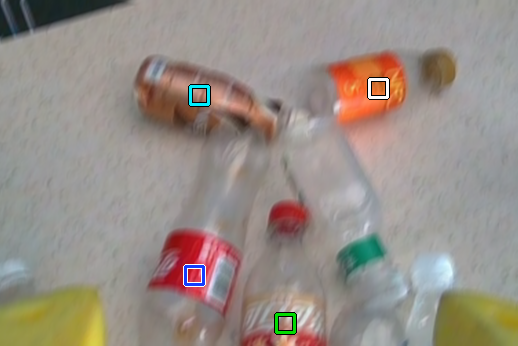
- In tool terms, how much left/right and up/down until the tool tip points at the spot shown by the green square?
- 12mm right, then 211mm down.
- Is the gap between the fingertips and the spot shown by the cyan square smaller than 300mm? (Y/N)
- N.
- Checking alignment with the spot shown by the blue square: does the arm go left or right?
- Left.
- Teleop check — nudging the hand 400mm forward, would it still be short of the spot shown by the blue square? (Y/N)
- N.
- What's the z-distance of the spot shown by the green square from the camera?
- 360mm.
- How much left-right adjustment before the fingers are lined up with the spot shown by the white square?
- 103mm right.
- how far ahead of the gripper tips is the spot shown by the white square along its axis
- 402mm.
